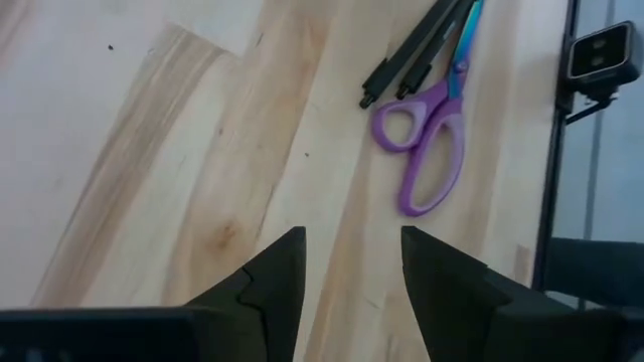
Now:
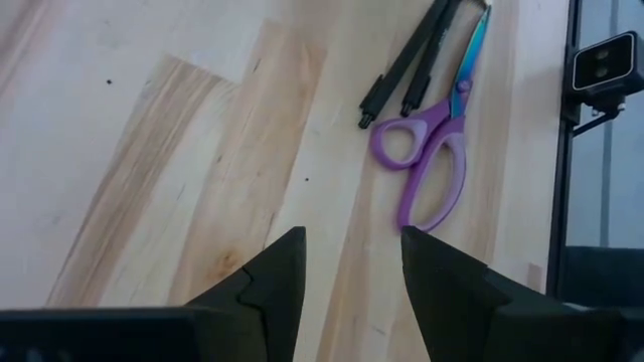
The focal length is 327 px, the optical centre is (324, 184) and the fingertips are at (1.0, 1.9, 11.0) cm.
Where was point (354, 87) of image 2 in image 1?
[356, 68]
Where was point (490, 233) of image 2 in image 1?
[483, 218]
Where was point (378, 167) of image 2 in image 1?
[378, 148]
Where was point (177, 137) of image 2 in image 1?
[179, 107]
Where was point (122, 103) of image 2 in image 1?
[123, 69]
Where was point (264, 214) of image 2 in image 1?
[263, 186]
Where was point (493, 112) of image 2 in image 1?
[490, 95]
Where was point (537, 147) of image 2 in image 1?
[531, 134]
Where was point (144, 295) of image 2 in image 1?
[145, 263]
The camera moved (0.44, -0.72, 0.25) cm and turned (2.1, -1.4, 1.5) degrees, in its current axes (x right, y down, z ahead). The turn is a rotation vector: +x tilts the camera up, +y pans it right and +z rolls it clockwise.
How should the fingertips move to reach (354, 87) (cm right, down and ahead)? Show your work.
In image 1: (356, 68)
Lens distortion: small
Without the rotation = (356, 68) rotated by (-2.1, 1.4, -1.5) degrees = (361, 80)
Disparity in x = 361 - 354 = 7 px, too small to triangulate
Estimated depth ≈ 21.6 cm
Right of the camera = (x - centre x) × depth / focal length = (354 - 324) × 21.6 / 327 = 2.0 cm
Down from the camera = (y - centre y) × depth / focal length = (87 - 184) × 21.6 / 327 = -6.4 cm
From the fingertips = (right, down, depth) - fingertips = (2.0, -6.4, 21.6) - (1.0, 1.9, 11.0) = (1.0, -8.3, 10.6) cm
Between the fingers? no
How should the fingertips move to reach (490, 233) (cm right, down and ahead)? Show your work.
In image 1: (483, 218)
Lens distortion: small
Without the rotation = (483, 218) rotated by (-2.1, 1.4, -1.5) degrees = (495, 226)
Disparity in y = 226 - 233 = -7 px, too small to triangulate
Estimated depth ≈ 24.7 cm
Right of the camera = (x - centre x) × depth / focal length = (490 - 324) × 24.7 / 327 = 12.5 cm
Down from the camera = (y - centre y) × depth / focal length = (233 - 184) × 24.7 / 327 = 3.7 cm
From the fingertips = (right, down, depth) - fingertips = (12.5, 3.7, 24.7) - (1.0, 1.9, 11.0) = (11.5, 1.8, 13.7) cm
Between the fingers? no
